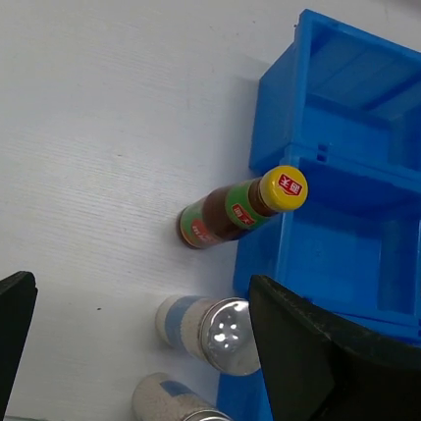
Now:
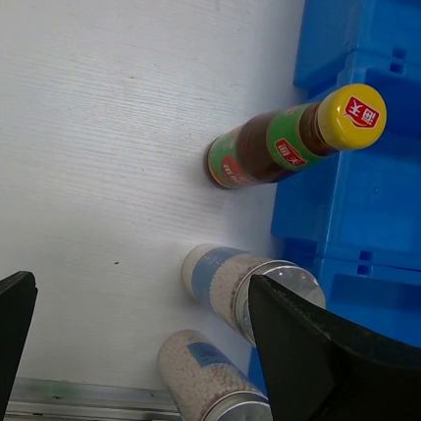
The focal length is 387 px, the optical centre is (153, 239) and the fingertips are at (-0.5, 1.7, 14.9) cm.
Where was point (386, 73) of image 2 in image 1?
[314, 161]
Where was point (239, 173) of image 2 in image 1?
[205, 232]
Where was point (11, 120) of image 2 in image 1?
[16, 183]
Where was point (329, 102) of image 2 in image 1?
[267, 177]
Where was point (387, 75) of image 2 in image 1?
[315, 162]
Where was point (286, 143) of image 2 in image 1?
[239, 207]
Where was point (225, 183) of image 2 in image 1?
[194, 242]
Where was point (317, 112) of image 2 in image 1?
[259, 184]
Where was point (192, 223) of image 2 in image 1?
[166, 276]
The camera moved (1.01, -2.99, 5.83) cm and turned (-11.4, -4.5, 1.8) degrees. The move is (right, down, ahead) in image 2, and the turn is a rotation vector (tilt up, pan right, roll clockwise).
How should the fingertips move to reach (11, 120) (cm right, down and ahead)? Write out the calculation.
In image 1: (16, 183)
Lens distortion: small
Corrected for the turn = (16, 183) rotated by (11.4, 4.5, -1.8) degrees = (41, 108)
Shift in x = 41 − 11 = 30 px
Pixels from centre = 41 − 153 = -112 px
Depth = (focal length × move right − pixels from centre × move ahead) ÷ shift = (387 × 1.01 − (-112) × 5.83) ÷ 30 = (390.87 − (-652.96)) ÷ 30 = 1043.83 ÷ 30 = 34.8 cm
Right of the camera ≈ -12.9 cm
Down from the camera ≈ -10.8 cm
Offset = (right, down, depth) − fingertips = (-12.9, -10.8, 34.8) − (-0.5, 1.7, 14.9) = (-12.4, -12.5, 19.9) cm
Between the fingers? no
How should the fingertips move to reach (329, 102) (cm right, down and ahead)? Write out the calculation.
In image 1: (267, 177)
Lens distortion: small
Corrected for the turn = (267, 177) rotated by (11.4, 4.5, -1.8) degrees = (305, 87)
Shift in x = 305 − 329 = -24 px
Pixels from centre = 305 − 153 = 152 px
Depth = (focal length × move right − pixels from centre × move ahead) ÷ shift = (387 × 1.01 − 152 × 5.83) ÷ (-24) = (390.87 − 886.16) ÷ (-24) = -495.29 ÷ (-24) = 20.6 cm
Right of the camera ≈ 9.5 cm
Down from the camera ≈ -7.4 cm
Offset = (right, down, depth) − fingertips = (9.5, -7.4, 20.6) − (-0.5, 1.7, 14.9) = (10.0, -9.1, 5.7) cm
Between the fingers? no
